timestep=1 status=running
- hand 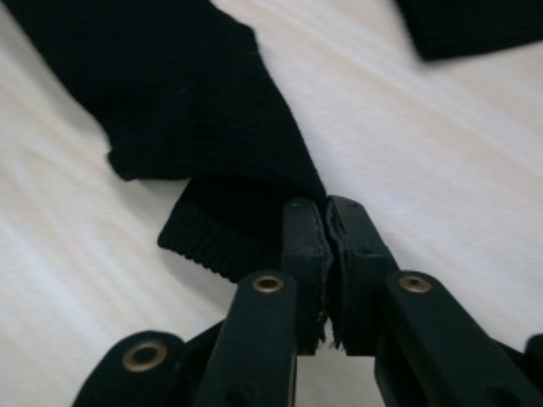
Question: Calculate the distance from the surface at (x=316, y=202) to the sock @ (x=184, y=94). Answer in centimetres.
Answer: 7.5 cm

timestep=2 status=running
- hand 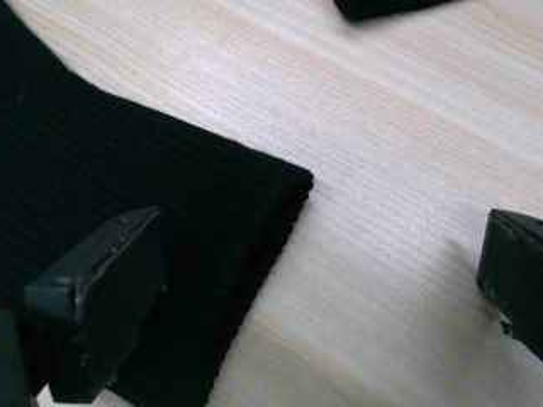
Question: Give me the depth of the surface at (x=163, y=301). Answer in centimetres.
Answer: 9.0 cm

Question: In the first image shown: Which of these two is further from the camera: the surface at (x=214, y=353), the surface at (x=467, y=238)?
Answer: the surface at (x=467, y=238)

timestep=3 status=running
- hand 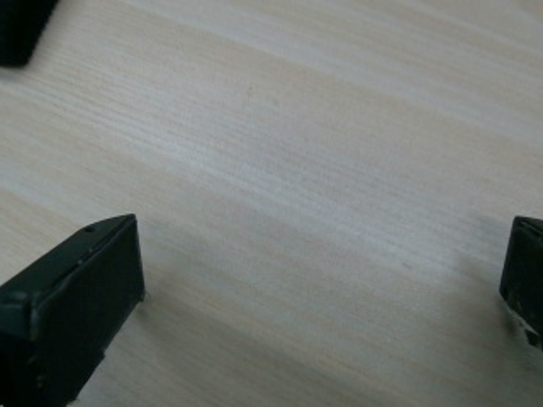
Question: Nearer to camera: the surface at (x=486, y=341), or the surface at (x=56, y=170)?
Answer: the surface at (x=486, y=341)

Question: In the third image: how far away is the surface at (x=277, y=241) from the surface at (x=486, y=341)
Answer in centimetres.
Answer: 6.4 cm

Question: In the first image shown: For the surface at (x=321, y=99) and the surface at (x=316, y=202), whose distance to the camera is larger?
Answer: the surface at (x=321, y=99)

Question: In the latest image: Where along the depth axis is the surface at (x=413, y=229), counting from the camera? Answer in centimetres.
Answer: 11.0 cm

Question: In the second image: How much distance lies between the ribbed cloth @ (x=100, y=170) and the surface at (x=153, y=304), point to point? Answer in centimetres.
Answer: 4.3 cm

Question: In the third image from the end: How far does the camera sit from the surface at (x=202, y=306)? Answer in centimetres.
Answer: 13.5 cm

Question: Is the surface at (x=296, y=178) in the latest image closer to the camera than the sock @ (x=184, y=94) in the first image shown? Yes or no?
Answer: yes

